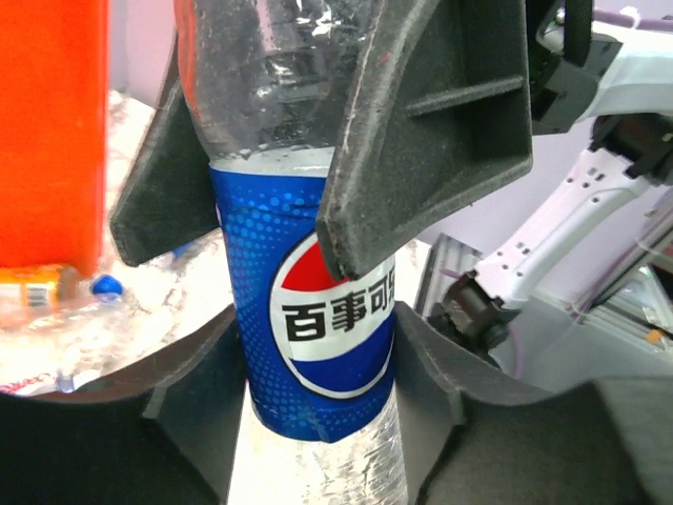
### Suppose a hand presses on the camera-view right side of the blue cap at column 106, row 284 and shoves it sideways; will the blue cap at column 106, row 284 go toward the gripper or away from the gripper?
away from the gripper

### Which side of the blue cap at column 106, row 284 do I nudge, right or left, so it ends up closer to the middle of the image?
left

